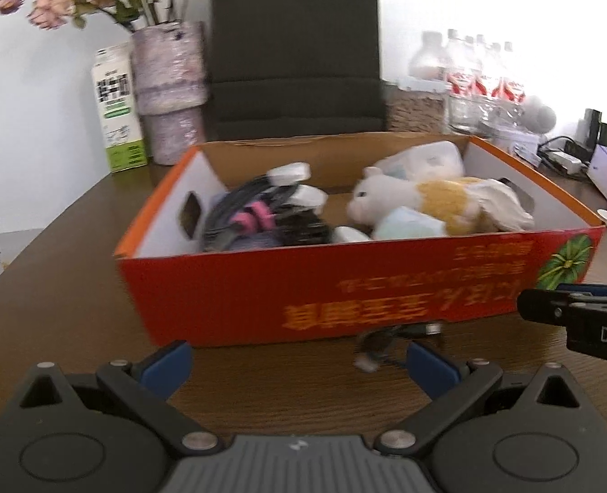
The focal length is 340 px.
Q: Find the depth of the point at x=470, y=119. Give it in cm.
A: The depth is 50.2 centimeters.
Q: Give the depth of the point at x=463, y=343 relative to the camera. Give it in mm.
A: It's roughly 192 millimeters from the lens.
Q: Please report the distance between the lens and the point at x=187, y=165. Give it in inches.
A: Looks like 11.8 inches.
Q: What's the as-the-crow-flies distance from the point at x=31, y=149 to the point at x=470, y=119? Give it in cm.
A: Around 95.7 centimeters.
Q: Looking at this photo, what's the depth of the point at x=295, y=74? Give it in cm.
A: Maybe 46.1 centimeters.
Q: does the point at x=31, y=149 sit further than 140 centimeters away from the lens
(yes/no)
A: no
